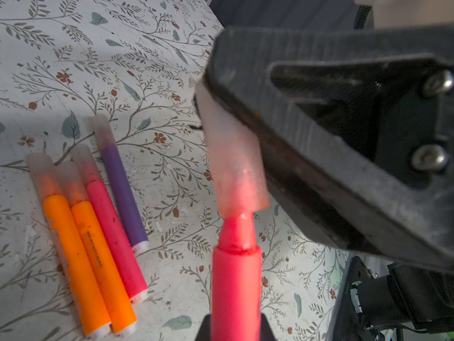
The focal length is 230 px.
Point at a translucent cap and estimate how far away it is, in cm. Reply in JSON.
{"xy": [231, 141], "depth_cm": 6.3}
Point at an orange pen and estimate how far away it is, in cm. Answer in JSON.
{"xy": [116, 298], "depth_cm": 16.4}
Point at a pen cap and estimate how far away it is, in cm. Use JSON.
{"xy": [38, 162], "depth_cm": 17.6}
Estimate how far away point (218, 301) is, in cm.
6.7
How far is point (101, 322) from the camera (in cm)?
15.2
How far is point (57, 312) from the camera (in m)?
0.15
